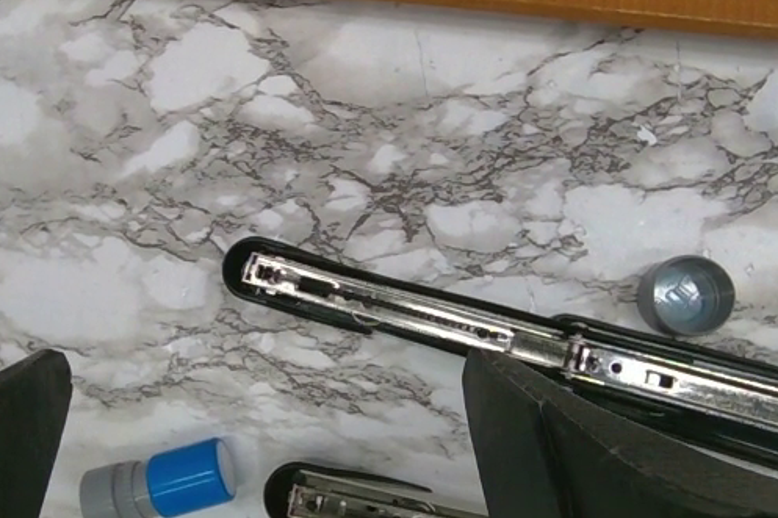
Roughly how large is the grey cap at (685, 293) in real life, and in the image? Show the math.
Actual span ~ 3.2 cm
Endpoints: (685, 255), (685, 335)
Span in pixels = 335 - 255 = 80 px
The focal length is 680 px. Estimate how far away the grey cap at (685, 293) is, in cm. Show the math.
Distance from the camera = focal length * actual span / span in pixels = 680 * 3.2 / 80 = 27.2 cm
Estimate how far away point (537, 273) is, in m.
0.290
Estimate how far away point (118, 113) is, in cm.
32.5
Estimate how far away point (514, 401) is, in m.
0.119
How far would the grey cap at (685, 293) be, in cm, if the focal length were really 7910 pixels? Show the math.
Distance from the camera = focal length * actual span / span in pixels = 7910 * 3.2 / 80 = 316.4 cm
